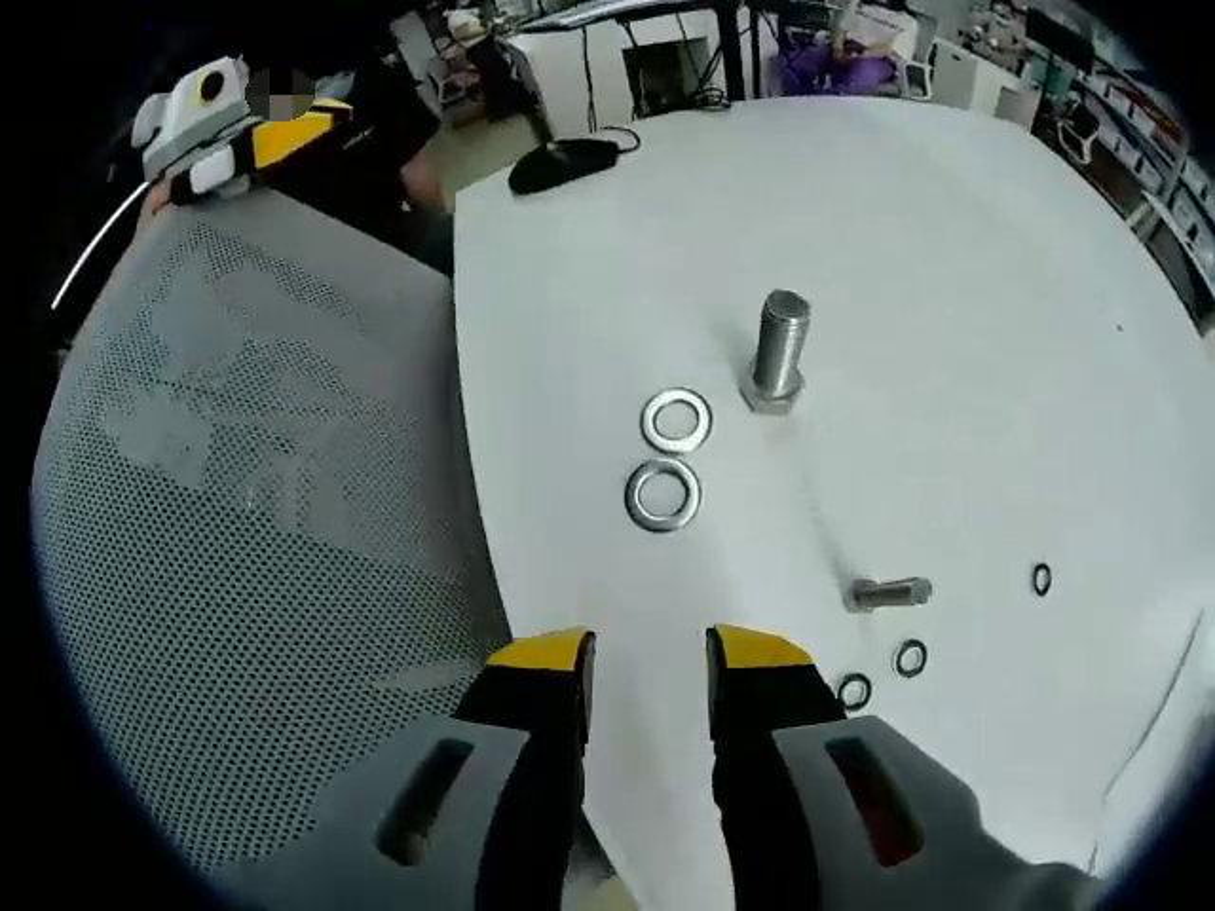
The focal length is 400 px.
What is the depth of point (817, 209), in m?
0.249
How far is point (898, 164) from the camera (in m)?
0.266
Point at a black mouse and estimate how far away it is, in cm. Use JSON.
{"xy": [559, 162], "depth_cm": 30.6}
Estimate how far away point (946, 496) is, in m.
0.159
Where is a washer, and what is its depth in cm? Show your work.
Location: (672, 397)
Edge pixels: (642, 420), (710, 420)
Apparent span = 710 - 642 = 68 px
Actual span ≈ 3.5 cm
Distance from the camera = focal length × actual span / apparent span = 400 × 3.5 / 68 = 20.6 cm
